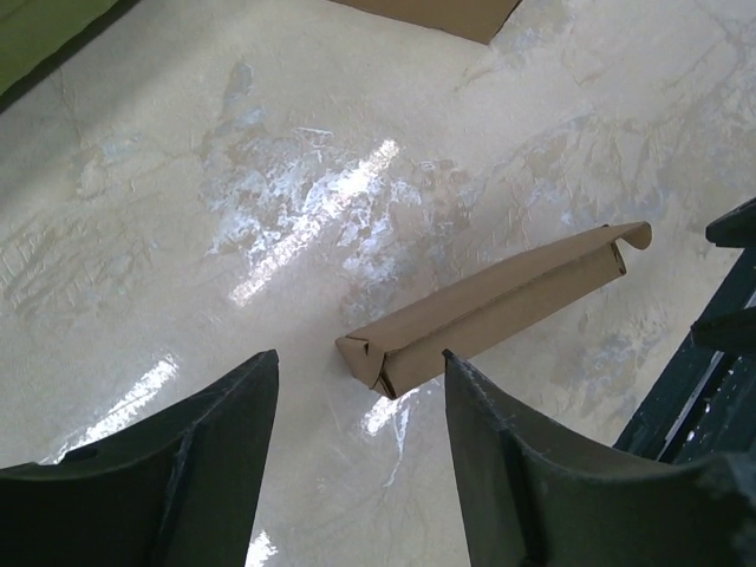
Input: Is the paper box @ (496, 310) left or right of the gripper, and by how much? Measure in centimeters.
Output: right: 5.6 centimeters
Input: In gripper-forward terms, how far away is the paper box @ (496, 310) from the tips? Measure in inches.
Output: 1.7 inches
